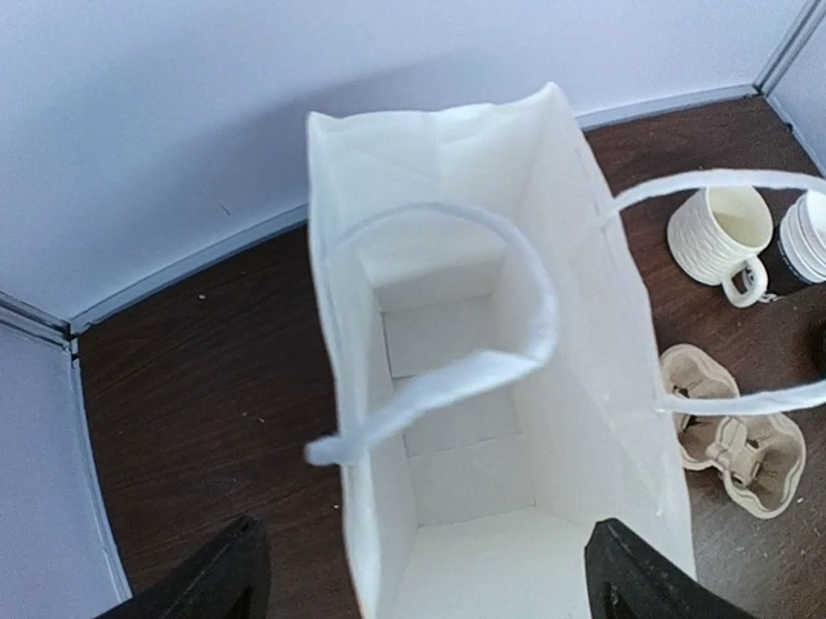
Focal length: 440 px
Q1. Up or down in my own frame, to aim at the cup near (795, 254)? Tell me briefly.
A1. I'd say up.

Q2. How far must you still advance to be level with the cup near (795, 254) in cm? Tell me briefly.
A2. It's 25.8 centimetres.

